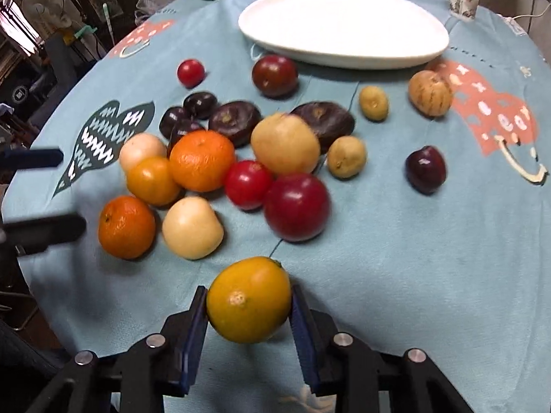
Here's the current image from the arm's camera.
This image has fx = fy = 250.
Need depth of the red tomato at <248, 182> from the camera.
14.9cm
Set the gripper width for the lemon at <248, 300>: how wide is it?
3.5cm
How far from the red tomato at <248, 182> is the lemon at <248, 300>?
7.8cm
nearer the camera? the lemon at <248, 300> or the orange at <202, 158>
the lemon
